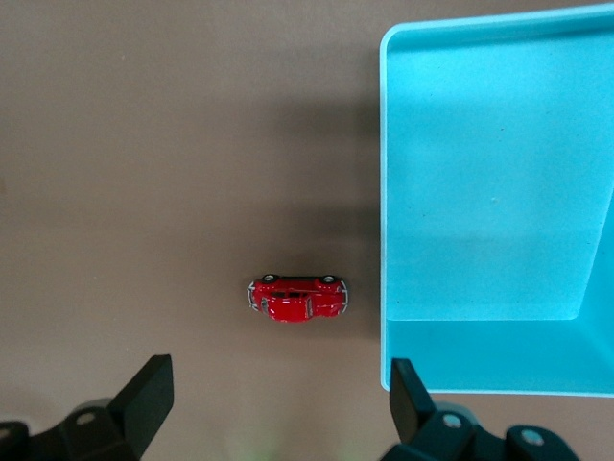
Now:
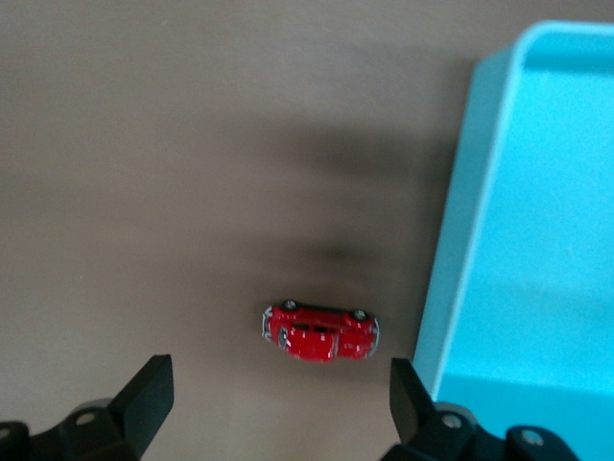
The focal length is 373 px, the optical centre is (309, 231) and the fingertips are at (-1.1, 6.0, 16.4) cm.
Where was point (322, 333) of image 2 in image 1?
[297, 297]
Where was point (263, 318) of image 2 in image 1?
[248, 292]
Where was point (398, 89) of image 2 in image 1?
[324, 82]
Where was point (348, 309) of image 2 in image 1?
[318, 276]
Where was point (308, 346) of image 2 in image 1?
[288, 310]
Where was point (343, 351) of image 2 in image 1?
[318, 311]
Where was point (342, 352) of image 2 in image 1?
[318, 312]
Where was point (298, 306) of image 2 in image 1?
[276, 278]
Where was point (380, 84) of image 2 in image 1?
[308, 80]
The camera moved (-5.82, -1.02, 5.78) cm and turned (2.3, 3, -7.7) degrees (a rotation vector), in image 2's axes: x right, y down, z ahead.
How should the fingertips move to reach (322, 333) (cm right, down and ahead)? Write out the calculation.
Same point in image 1: (297, 297)
Lens distortion: small
Corrected for the turn = (297, 297) rotated by (-2.3, -3, 7.7) degrees = (267, 309)
Shift in x = 267 − 322 = -55 px
Pixels from centre = 267 − 309 = -42 px
Depth = (focal length × move right − pixels from centre × move ahead) ÷ shift = (373 × (-5.82) − (-42) × 5.78) ÷ (-55) = (-2170.86 − (-242.76)) ÷ (-55) = -1928.1 ÷ (-55) = 35.1 cm
Right of the camera = (x − centre x) × depth ÷ focal length = (322 − 309) × 35.1 ÷ 373 = 1.2 cm
Down from the camera = (y − centre y) × depth ÷ focal length = (333 − 231) × 35.1 ÷ 373 = 9.6 cm
From the fingertips = (right, down, depth) − fingertips = (1.2, 9.6, 35.1) − (-1.1, 6.0, 16.4) = (2.3, 3.6, 18.7) cm
Would closing now pinch that exact spot? no
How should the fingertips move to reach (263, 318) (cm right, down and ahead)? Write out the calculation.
Same point in image 1: (248, 292)
Lens distortion: small
Corrected for the turn = (248, 292) rotated by (-2.3, -3, 7.7) degrees = (218, 298)
Shift in x = 218 − 263 = -45 px
Pixels from centre = 218 − 309 = -91 px
Depth = (focal length × move right − pixels from centre × move ahead) ÷ shift = (373 × (-5.82) − (-91) × 5.78) ÷ (-45) = (-2170.86 − (-525.98)) ÷ (-45) = -1644.88 ÷ (-45) = 36.6 cm
Right of the camera = (x − centre x) × depth ÷ focal length = (263 − 309) × 36.6 ÷ 373 = -4.5 cm
Down from the camera = (y − centre y) × depth ÷ focal length = (318 − 231) × 36.6 ÷ 373 = 8.5 cm
From the fingertips = (right, down, depth) − fingertips = (-4.5, 8.5, 36.6) − (-1.1, 6.0, 16.4) = (-3.4, 2.5, 20.2) cm
Would closing now pinch that exact spot? no
